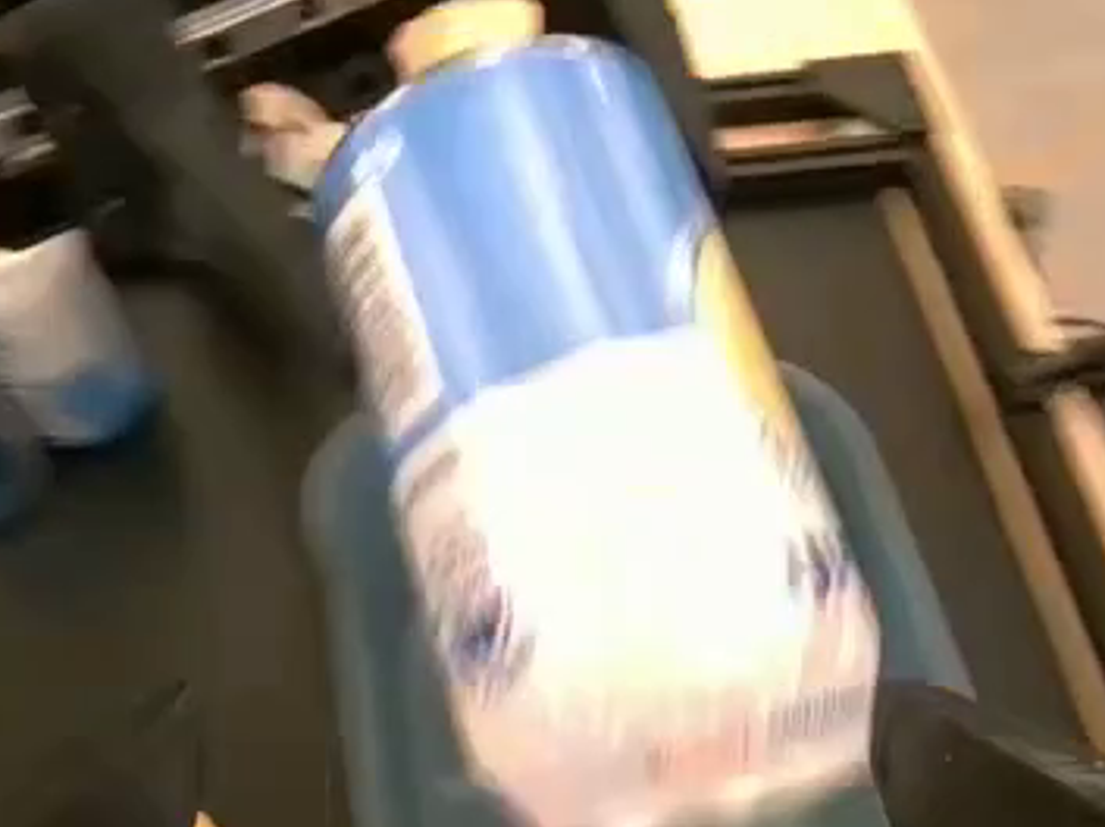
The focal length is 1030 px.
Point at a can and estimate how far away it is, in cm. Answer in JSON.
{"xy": [646, 599], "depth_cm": 13.1}
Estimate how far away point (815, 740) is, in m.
0.13
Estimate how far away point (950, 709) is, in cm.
9.7
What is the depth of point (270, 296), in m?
0.18
